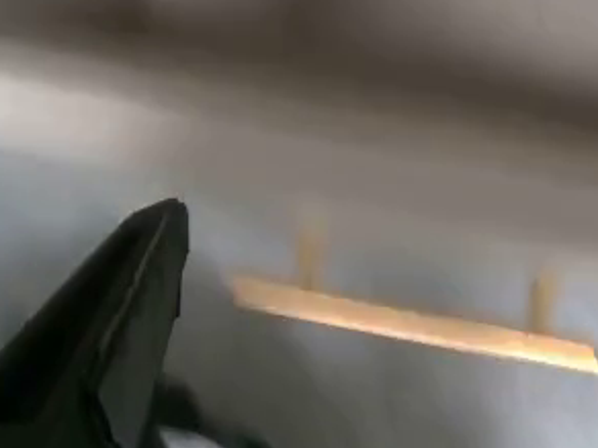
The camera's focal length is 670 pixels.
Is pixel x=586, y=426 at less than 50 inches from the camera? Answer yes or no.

Yes

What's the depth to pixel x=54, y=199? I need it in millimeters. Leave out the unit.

747

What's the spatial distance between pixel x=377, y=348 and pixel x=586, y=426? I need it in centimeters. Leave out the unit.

22.5

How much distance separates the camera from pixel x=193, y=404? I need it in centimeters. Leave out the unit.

69.9

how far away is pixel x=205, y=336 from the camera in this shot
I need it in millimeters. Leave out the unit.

705

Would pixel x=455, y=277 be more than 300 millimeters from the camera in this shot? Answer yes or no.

Yes

